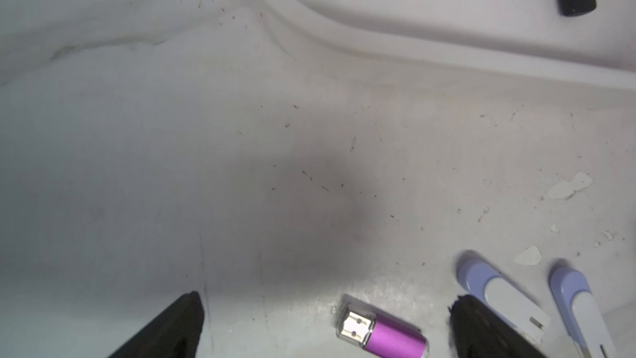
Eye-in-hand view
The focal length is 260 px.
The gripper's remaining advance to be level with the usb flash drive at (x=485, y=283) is 1.4 inches.
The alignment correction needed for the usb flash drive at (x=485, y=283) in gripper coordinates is 3.3 inches to the right and 1.2 inches down.
